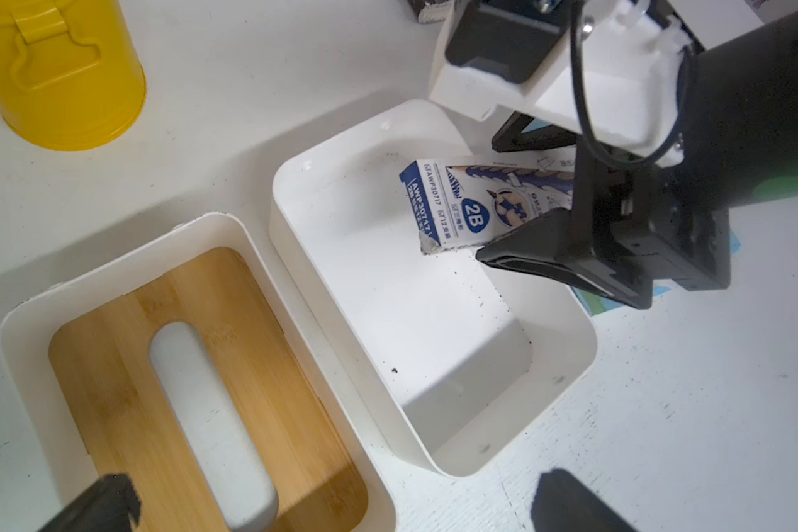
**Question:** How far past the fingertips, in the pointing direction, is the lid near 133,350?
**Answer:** Something like 12.7 centimeters.

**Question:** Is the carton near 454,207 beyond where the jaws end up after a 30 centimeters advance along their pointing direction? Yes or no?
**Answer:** No

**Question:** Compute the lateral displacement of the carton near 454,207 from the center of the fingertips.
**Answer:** That's 6.2 centimeters right.

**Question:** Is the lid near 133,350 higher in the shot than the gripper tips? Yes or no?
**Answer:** Yes.

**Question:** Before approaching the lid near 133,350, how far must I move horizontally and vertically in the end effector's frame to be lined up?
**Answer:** Shift 11.5 centimeters left and 6.6 centimeters down.

